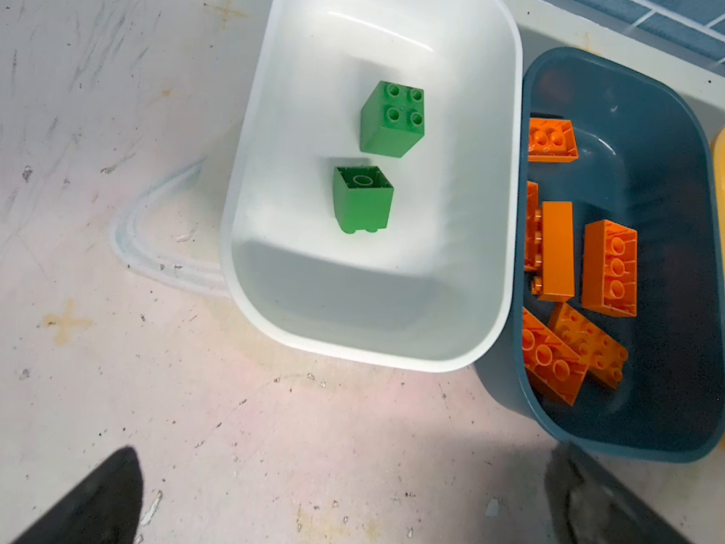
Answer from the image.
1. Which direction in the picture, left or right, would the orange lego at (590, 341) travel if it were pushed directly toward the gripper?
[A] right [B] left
B
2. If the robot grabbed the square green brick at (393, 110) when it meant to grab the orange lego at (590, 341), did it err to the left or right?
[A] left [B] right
A
